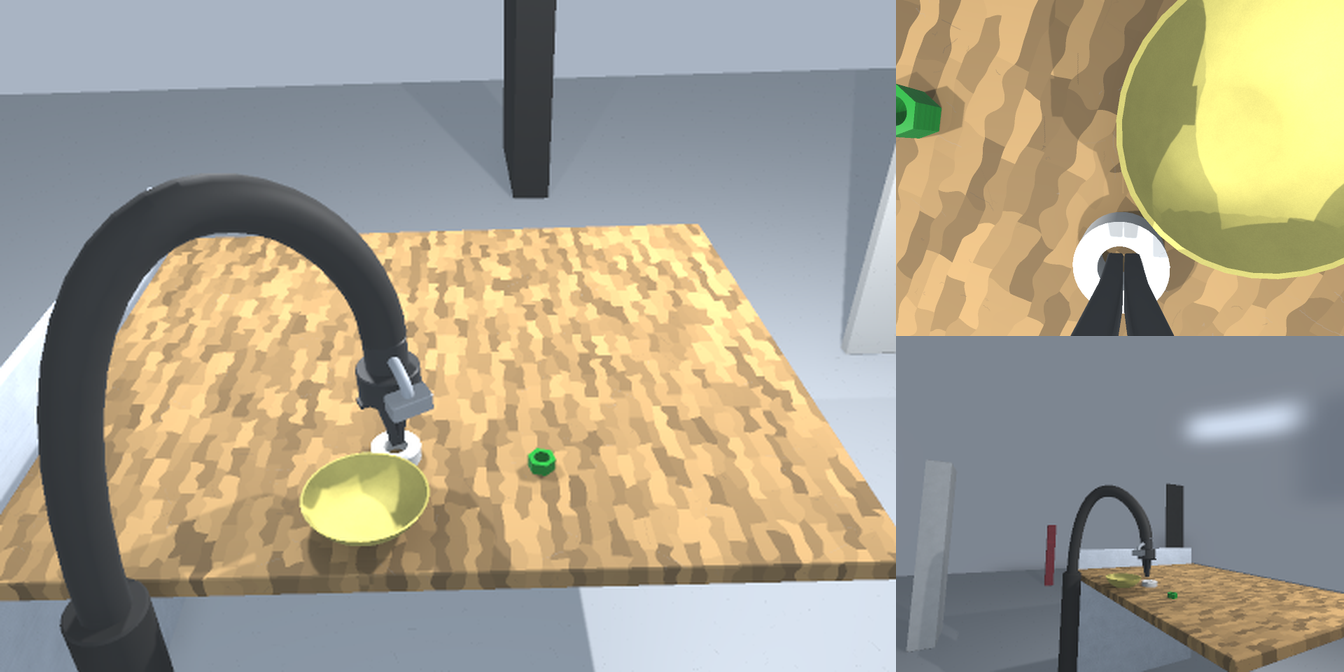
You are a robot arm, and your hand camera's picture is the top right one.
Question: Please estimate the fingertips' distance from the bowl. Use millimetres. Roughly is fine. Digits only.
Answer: 114

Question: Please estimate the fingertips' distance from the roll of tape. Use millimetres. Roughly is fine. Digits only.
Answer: 21

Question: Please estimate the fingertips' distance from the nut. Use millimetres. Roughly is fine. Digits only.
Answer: 173

